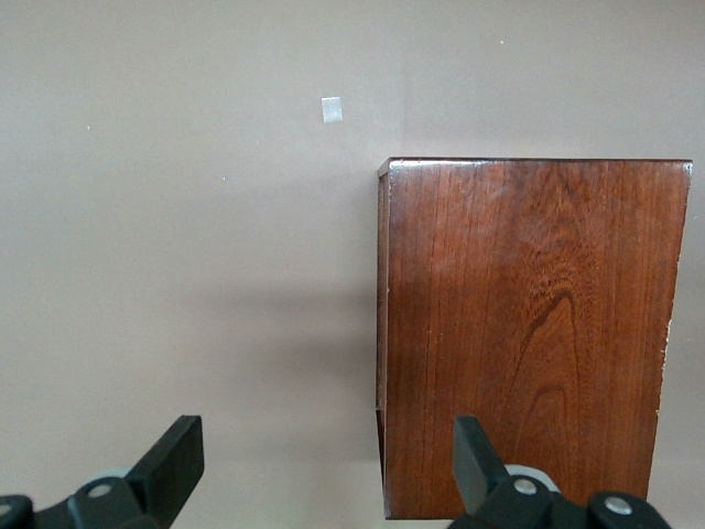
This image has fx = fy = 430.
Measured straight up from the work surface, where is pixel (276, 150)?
Around 0.0cm
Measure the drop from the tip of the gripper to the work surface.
Around 42.1cm
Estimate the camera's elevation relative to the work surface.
Around 57.3cm
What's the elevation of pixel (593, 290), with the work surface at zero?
Around 20.8cm
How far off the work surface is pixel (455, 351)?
Around 20.8cm
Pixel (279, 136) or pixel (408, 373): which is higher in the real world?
Pixel (408, 373)
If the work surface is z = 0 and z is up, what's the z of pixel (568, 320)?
Around 20.8cm
